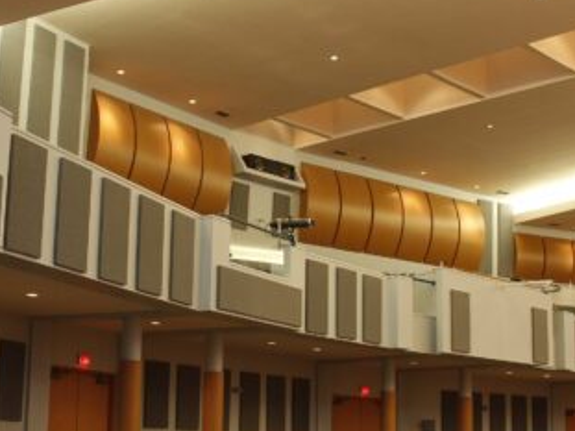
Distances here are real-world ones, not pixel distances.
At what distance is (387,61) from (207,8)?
275 centimetres

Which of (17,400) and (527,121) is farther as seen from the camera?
(527,121)

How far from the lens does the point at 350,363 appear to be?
19054 mm

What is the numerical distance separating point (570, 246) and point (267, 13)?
13441 mm

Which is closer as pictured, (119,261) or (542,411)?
(119,261)

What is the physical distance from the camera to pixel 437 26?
1270 cm

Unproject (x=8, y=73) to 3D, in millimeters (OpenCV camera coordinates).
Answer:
(-3173, -1623, 11398)

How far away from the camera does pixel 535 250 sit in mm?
23025

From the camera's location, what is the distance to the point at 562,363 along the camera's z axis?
20086 millimetres

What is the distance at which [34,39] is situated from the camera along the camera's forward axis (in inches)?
464

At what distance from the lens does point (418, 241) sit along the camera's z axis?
1988cm

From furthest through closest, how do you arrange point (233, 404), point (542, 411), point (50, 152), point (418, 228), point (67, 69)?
1. point (542, 411)
2. point (418, 228)
3. point (233, 404)
4. point (67, 69)
5. point (50, 152)

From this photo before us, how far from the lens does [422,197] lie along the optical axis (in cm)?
2030

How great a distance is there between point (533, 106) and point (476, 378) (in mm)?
7316

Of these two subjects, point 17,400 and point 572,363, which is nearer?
point 17,400

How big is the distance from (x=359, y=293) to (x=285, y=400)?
3.17 meters

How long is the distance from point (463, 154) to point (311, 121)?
3.10 meters

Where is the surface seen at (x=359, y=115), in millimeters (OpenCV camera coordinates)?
(1184, -1651, 17131)

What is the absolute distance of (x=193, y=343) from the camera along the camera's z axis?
16.0 metres

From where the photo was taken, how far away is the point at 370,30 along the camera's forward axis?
12.7 metres

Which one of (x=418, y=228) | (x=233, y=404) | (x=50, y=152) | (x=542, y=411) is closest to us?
(x=50, y=152)

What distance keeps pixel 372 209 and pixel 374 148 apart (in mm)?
1378

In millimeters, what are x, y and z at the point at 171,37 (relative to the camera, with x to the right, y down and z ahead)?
(-1479, -2242, 12881)
